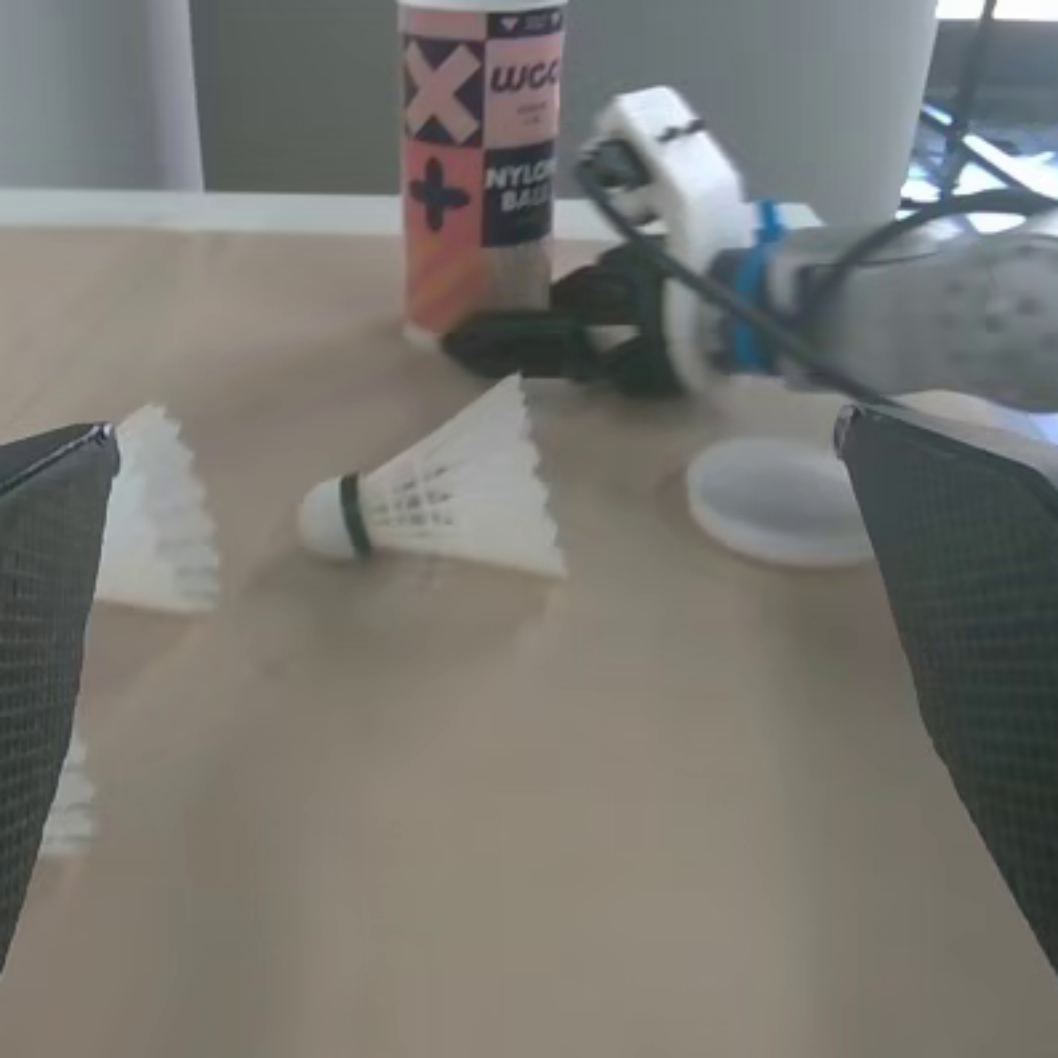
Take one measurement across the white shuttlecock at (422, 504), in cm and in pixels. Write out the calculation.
Real span ≈ 7.3 cm
Endpoints: (302, 533), (536, 477)
Span in pixels = √((536 − 302)² + (533 − 477)²) = 241 px
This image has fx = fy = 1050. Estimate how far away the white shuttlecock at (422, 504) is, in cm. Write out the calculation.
Depth = focal length × real span ÷ span in pixels = 1050 × 7.3 ÷ 241 = 31.8 cm
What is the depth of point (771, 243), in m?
0.38
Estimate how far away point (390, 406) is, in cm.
41.2
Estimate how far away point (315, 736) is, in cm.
25.4
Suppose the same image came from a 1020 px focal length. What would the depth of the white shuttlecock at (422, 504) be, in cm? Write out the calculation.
Depth = focal length × real span ÷ span in pixels = 1020 × 7.3 ÷ 241 = 30.9 cm
